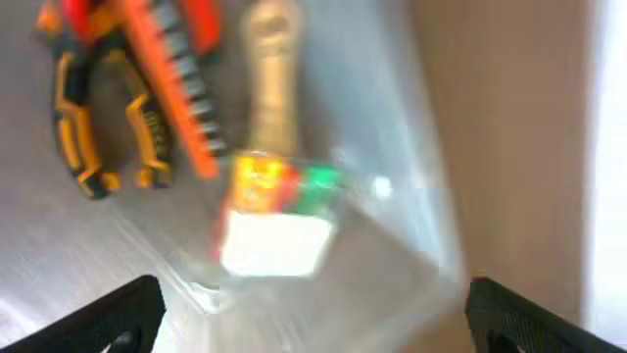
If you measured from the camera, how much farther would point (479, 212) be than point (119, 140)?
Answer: Just about 13.6 centimeters.
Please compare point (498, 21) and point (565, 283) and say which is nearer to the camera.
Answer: Closer: point (498, 21)
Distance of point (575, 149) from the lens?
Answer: It's roughly 36.0 centimeters from the lens.
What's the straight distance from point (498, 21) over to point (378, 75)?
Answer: ~12.3 centimeters
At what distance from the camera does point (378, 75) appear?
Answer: Point (378, 75) sits about 24.9 centimeters away.
